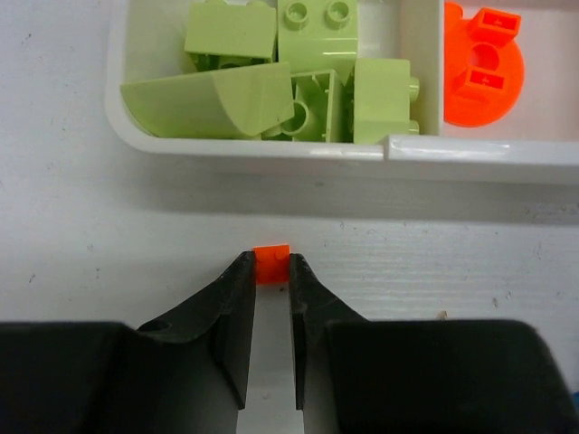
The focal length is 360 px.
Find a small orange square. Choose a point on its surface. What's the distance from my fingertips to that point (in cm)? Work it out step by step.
Where the fingertips would meet: pixel (277, 260), depth: about 14.9 cm
Small orange square: pixel (272, 258), depth: about 15.0 cm
Ahead = object depth - fingertip depth = 15.0 - 14.9 = 0.1 cm
Right of the fingertips: about -0.2 cm
Down from the fingertips: about -0.1 cm
Distance = sqrt(ahead^2 + right^2 + down^2) = sqrt(0.1^2 + (-0.2)^2 + (-0.1)^2) = 0.2 cm
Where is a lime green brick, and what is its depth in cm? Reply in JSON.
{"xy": [236, 103], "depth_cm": 9.4}
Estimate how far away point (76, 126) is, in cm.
15.7
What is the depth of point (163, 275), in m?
0.154
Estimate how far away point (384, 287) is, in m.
0.154
